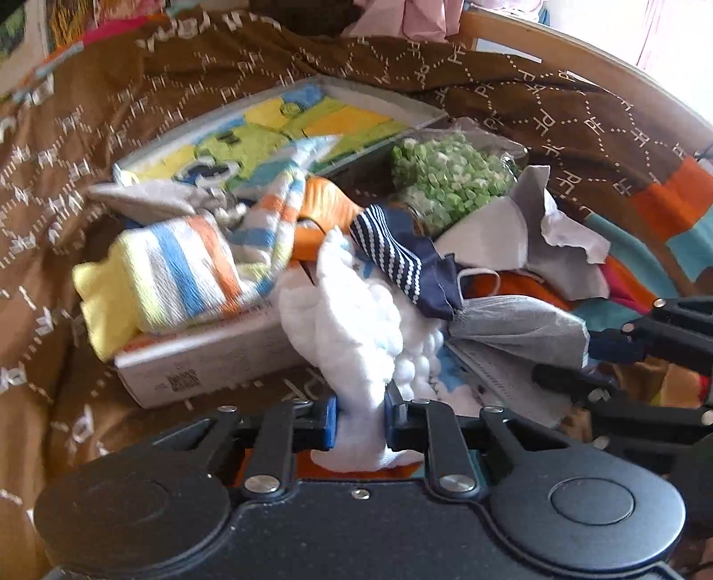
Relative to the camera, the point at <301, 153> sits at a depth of 24.9 centimeters.
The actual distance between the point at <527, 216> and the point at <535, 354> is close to 12.0 centimeters.
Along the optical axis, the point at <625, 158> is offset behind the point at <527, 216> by 5.5 centimeters.
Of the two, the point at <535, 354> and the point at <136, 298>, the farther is the point at <535, 354>.
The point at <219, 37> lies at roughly 43.3 centimeters from the camera.
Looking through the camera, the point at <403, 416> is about 10.0 centimeters away.
